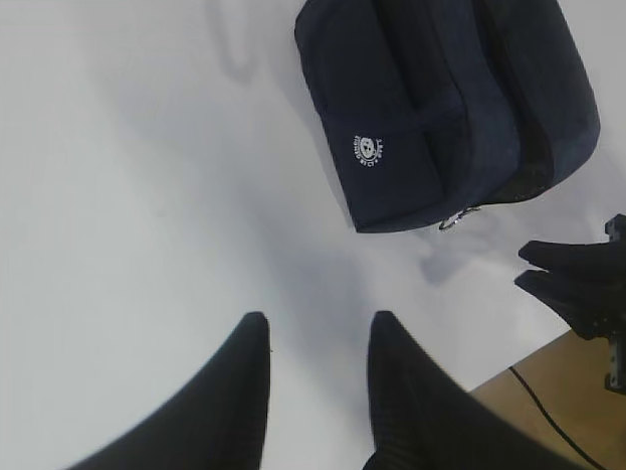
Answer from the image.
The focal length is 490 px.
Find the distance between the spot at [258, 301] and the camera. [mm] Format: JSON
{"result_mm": 439}
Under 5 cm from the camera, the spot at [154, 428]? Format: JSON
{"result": false}
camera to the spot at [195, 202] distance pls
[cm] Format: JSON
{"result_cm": 43.5}
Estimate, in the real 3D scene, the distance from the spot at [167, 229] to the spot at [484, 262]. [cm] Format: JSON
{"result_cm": 31.5}
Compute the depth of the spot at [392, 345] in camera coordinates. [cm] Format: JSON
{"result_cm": 9.9}
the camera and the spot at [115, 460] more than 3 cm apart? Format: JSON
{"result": true}
